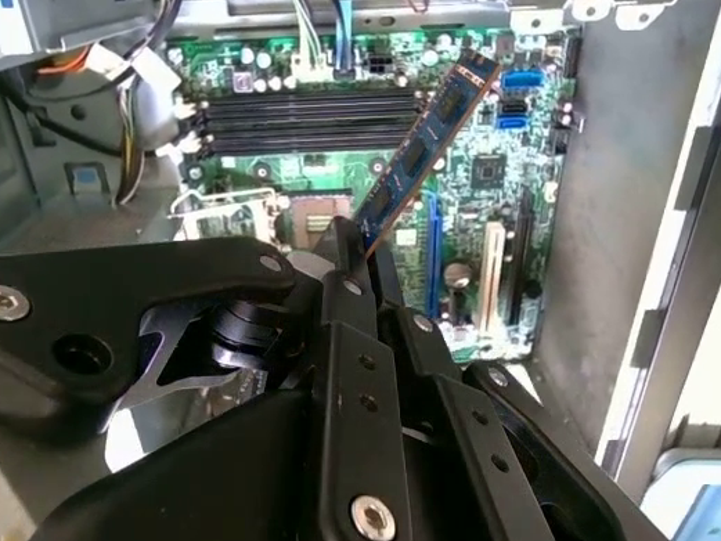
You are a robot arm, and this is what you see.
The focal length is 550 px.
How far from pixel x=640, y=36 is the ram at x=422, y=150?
Approximately 7.3 inches.
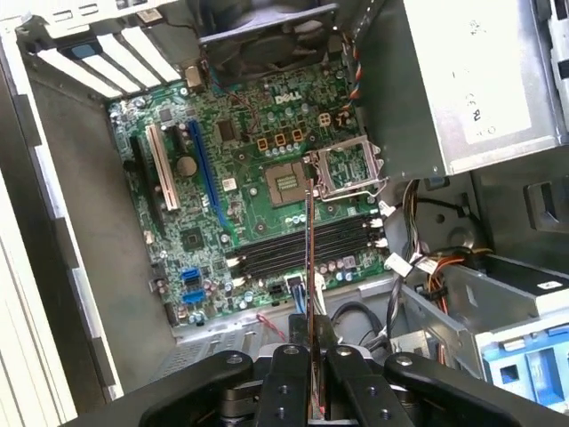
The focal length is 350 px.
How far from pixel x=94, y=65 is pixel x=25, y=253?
Approximately 6.3 inches.
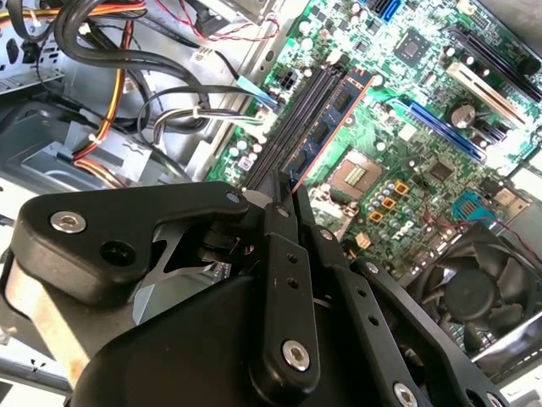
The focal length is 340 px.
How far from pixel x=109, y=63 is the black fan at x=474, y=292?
Approximately 12.2 inches.
